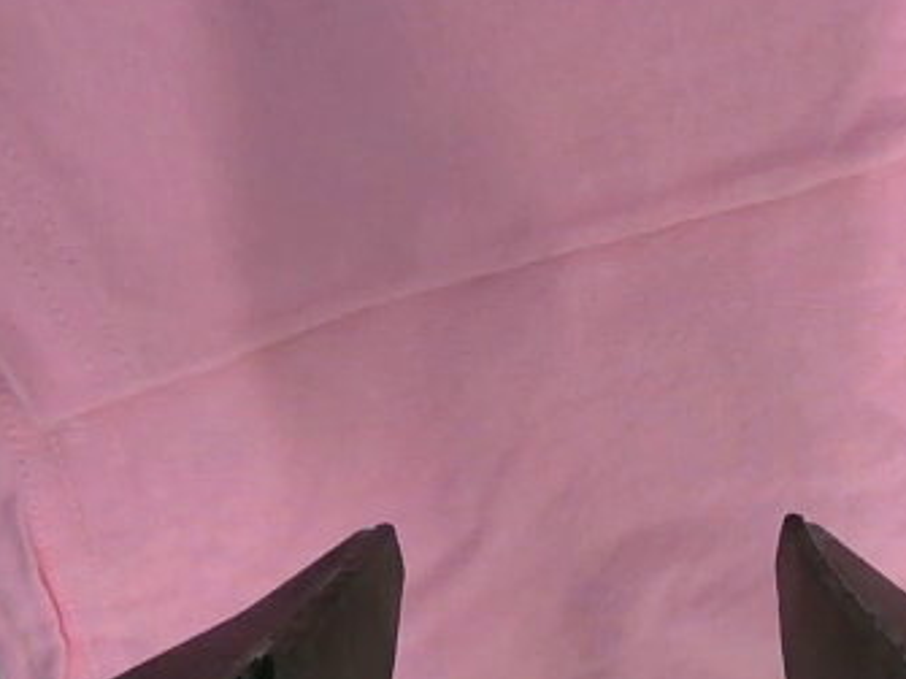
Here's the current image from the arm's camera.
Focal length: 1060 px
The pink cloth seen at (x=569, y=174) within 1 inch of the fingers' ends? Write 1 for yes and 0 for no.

0

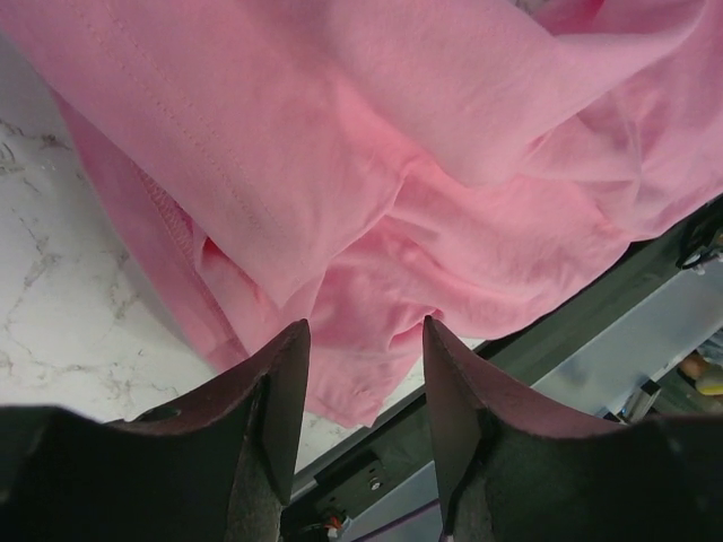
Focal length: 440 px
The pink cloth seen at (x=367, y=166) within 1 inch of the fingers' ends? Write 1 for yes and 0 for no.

0

